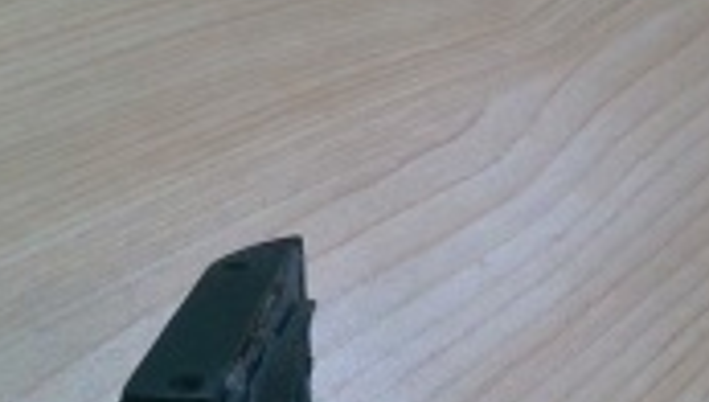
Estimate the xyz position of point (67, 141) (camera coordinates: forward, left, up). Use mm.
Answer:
(178, 54, 11)

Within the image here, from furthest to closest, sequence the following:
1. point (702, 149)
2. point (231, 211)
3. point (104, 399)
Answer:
point (702, 149)
point (231, 211)
point (104, 399)

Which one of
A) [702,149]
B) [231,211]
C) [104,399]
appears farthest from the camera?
[702,149]

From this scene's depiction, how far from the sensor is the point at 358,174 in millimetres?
188

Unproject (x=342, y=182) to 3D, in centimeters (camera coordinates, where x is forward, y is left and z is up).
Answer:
(18.6, 0.2, 0.3)

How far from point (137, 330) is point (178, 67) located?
0.204ft

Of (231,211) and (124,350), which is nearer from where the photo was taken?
(124,350)

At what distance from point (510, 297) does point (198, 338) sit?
105 millimetres

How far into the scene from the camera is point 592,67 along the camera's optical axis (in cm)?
22.3

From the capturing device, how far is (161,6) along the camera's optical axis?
204 millimetres

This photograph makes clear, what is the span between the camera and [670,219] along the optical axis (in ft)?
0.652

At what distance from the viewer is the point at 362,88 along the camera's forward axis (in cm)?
20.2

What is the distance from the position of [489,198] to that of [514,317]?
0.095ft

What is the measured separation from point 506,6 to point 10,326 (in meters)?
0.140

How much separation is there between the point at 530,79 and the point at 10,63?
11.4cm

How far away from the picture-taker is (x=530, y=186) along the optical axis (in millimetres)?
195

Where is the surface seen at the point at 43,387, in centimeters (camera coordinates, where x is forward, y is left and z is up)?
(14.8, 5.1, -3.1)

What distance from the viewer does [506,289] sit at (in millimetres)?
178

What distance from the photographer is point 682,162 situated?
0.689 ft

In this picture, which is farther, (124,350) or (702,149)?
(702,149)

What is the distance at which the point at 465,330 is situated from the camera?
17.1cm

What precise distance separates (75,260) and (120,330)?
0.016 metres

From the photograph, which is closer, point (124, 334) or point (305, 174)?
point (124, 334)
